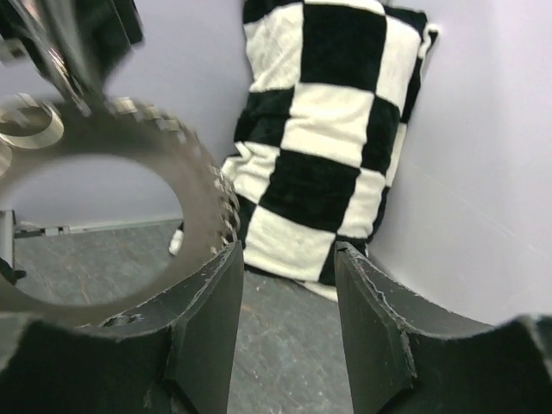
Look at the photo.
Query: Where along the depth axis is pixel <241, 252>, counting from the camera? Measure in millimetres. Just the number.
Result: 143
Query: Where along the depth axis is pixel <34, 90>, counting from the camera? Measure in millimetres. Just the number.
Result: 644
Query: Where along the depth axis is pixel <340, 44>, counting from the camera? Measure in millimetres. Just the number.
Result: 669
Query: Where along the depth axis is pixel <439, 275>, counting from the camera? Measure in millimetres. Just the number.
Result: 776
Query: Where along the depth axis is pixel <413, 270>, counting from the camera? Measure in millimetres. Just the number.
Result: 829
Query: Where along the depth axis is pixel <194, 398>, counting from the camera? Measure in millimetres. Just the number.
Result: 72
